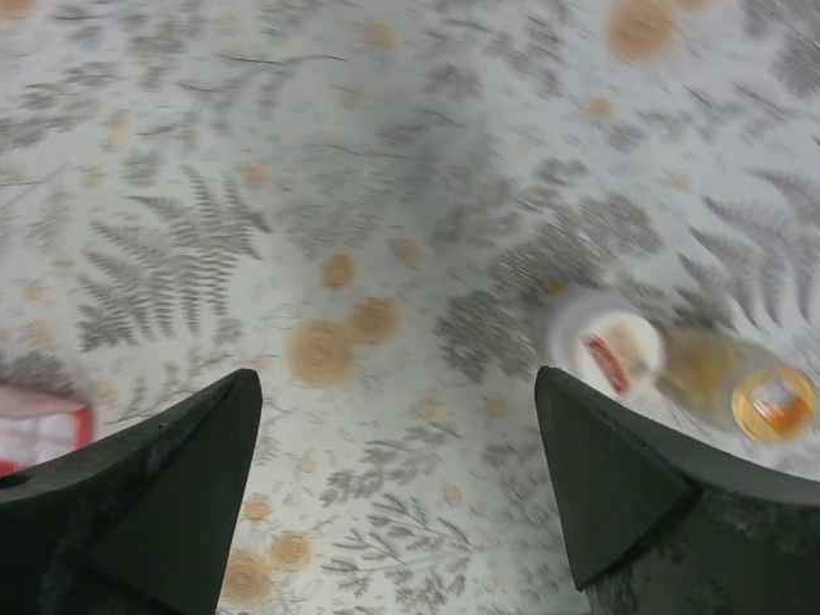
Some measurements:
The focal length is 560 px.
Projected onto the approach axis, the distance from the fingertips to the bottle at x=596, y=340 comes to 6.8 centimeters.
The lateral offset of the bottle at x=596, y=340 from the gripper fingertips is 8.9 centimeters to the right.
